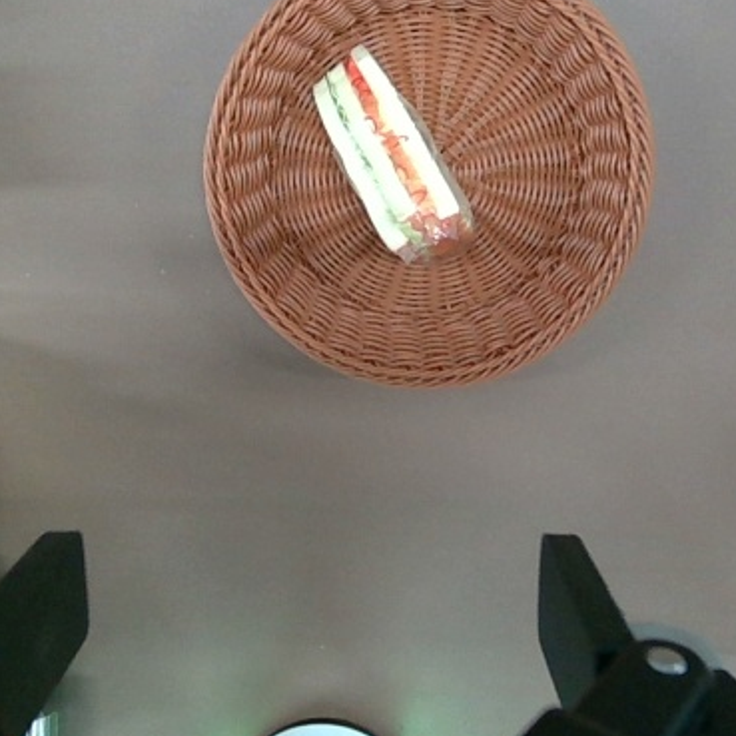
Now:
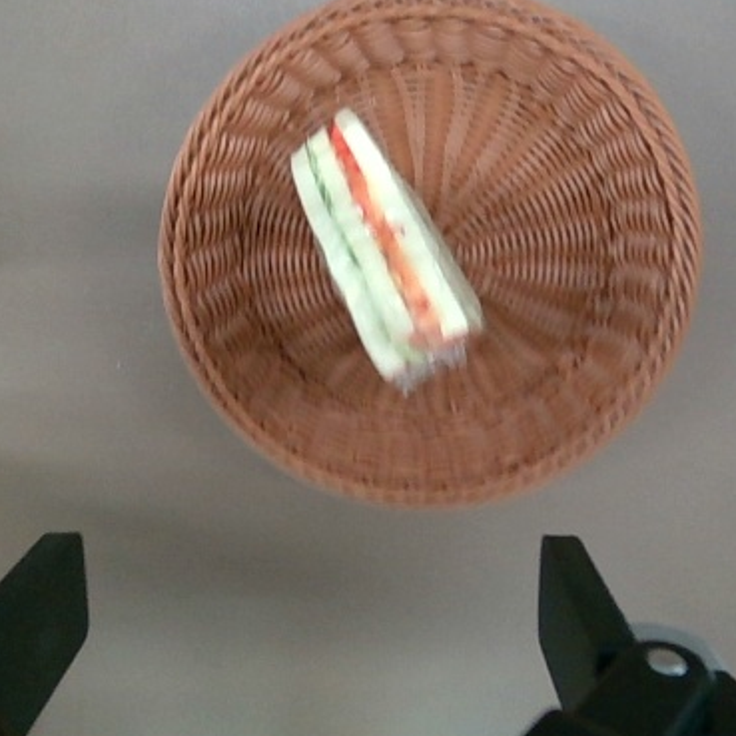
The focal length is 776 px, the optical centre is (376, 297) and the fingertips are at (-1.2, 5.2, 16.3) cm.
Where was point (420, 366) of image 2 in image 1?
[420, 241]
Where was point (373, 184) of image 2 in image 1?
[383, 102]
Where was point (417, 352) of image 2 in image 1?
[418, 229]
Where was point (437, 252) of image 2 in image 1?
[435, 159]
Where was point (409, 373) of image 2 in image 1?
[412, 247]
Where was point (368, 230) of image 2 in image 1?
[377, 138]
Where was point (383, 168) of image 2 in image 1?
[391, 90]
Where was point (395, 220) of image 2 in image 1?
[401, 130]
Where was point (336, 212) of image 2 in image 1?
[351, 126]
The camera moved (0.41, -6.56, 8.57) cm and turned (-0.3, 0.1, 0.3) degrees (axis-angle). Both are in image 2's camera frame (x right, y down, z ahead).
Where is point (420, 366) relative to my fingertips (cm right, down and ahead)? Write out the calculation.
In image 1: (420, 241)
Lens distortion: small
Without the rotation = (420, 241) rotated by (0.3, -0.1, -0.3) degrees = (418, 237)
Disparity in y = 237 − 366 = -129 px
Pixels from centre = 237 − 297 = -60 px
Depth = (focal length × move down − pixels from centre × move ahead) ÷ disparity = (776 × (-6.56) − (-60) × 8.57) ÷ (-129) = (-5090.56 − (-514.2)) ÷ (-129) = -4576.36 ÷ (-129) = 35.5 cm
Right of the camera = (x − centre x) × depth ÷ focal length = (420 − 376) × 35.5 ÷ 776 = 2.0 cm
Down from the camera = (y − centre y) × depth ÷ focal length = (366 − 297) × 35.5 ÷ 776 = 3.2 cm
From the fingertips = (right, down, depth) − fingertips = (2.0, 3.2, 35.5) − (-1.2, 5.2, 16.3) = (3.2, -2.0, 19.2) cm
If I closed now, would that point be between the fingertips? no
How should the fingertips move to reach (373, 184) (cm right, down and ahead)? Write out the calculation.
In image 1: (383, 102)
Lens distortion: small
Without the rotation = (383, 102) rotated by (0.3, -0.1, -0.3) degrees = (381, 98)
Disparity in y = 98 − 184 = -86 px
Pixels from centre = 98 − 297 = -199 px
Depth = (focal length × move down − pixels from centre × move ahead) ÷ disparity = (776 × (-6.56) − (-199) × 8.57) ÷ (-86) = (-5090.56 − (-1705.43)) ÷ (-86) = -3385.13 ÷ (-86) = 39.4 cm
Right of the camera = (x − centre x) × depth ÷ focal length = (373 − 376) × 39.4 ÷ 776 = -0.2 cm
Down from the camera = (y − centre y) × depth ÷ focal length = (184 − 297) × 39.4 ÷ 776 = -5.7 cm
From the fingertips = (right, down, depth) − fingertips = (-0.2, -5.7, 39.4) − (-1.2, 5.2, 16.3) = (1.0, -10.9, 23.1) cm
If I closed now, would that point be between the fingertips? no
